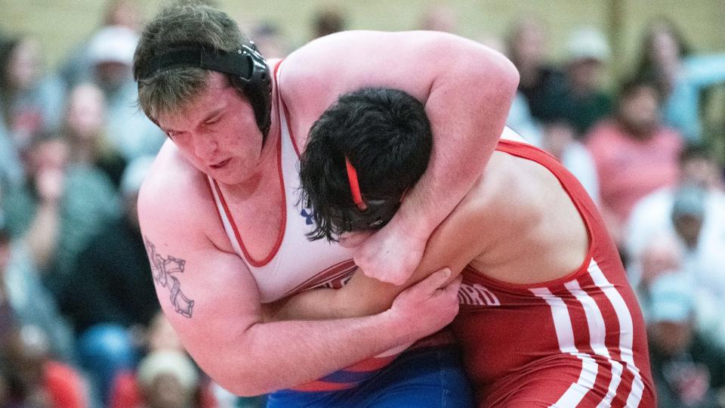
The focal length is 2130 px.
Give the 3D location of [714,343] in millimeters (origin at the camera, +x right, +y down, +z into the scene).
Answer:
(1980, 783, 12000)

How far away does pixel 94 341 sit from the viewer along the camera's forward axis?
10.9 metres

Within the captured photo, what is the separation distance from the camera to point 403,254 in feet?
19.2

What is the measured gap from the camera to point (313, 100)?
20.8 feet

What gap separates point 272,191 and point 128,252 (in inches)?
201

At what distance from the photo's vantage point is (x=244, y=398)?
36.3ft

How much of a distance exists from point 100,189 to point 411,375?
5.51 meters

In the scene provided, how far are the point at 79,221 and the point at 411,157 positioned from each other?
6204mm

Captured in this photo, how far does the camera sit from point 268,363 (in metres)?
6.30

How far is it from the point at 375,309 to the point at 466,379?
1.98 feet

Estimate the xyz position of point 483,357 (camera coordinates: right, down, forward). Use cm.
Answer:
(37, 47, 660)

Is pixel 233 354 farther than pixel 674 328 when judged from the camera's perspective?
No

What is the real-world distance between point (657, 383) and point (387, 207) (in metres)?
5.56

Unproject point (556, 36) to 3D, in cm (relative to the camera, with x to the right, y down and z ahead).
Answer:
(165, -142, 1814)

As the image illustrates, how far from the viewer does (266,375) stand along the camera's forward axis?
6.35 metres

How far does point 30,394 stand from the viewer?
10.2 meters

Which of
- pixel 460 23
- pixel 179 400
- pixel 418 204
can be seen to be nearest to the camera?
pixel 418 204

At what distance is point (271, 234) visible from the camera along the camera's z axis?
256 inches

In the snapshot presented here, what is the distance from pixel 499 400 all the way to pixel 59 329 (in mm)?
4972

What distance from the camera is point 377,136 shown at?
5605 millimetres

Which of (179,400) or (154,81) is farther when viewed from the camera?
(179,400)

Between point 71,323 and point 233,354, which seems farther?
point 71,323

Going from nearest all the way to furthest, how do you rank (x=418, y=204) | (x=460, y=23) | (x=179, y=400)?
(x=418, y=204) → (x=179, y=400) → (x=460, y=23)
